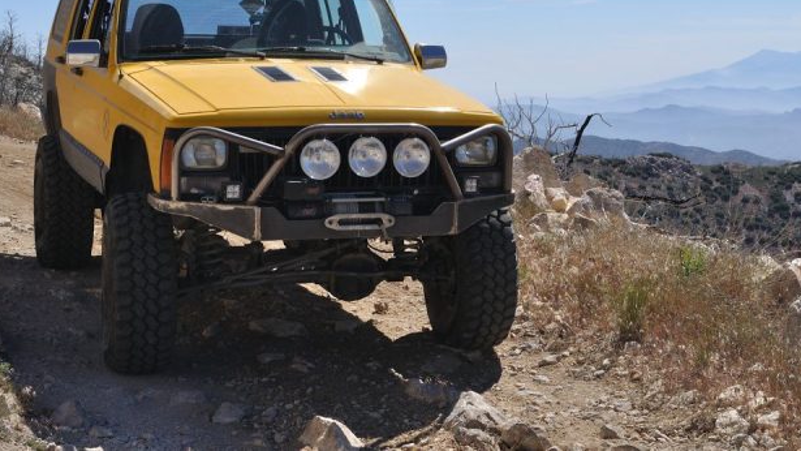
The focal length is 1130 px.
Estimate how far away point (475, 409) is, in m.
5.16
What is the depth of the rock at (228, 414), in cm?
531.6
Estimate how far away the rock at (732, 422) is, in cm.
535.9
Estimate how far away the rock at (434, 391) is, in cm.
560.9
